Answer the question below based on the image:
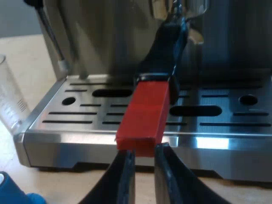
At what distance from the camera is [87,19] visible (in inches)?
13.24

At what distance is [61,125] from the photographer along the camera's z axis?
12.22 inches

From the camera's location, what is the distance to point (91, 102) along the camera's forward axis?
338 millimetres

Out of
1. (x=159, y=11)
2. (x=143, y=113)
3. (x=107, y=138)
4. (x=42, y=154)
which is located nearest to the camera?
(x=143, y=113)

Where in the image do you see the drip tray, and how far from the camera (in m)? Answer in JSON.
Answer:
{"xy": [80, 116], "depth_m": 0.318}

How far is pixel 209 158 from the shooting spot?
0.841 feet

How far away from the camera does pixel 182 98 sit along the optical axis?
311 millimetres

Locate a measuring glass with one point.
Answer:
[8,99]

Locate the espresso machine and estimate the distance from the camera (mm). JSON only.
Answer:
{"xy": [85, 34], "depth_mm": 349}

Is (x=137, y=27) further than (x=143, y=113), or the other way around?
(x=137, y=27)

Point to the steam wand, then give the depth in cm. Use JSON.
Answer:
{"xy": [51, 38], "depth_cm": 34.9}

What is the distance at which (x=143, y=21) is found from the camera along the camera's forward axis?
1.050 feet

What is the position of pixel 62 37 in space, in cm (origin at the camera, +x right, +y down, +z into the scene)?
(-10.5, -9.5, 35.7)

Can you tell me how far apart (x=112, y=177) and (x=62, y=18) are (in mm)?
312

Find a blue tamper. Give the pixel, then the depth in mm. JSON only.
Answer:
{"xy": [12, 191], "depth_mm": 248}

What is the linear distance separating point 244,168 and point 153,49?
149 mm

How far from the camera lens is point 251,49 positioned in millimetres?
312

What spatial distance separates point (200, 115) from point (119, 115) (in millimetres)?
93

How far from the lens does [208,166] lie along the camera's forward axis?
10.26 inches

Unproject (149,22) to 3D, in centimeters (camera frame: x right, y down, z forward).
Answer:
(1.2, -10.3, 31.9)

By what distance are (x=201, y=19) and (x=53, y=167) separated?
24.9 cm

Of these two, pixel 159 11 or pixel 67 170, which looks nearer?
pixel 159 11
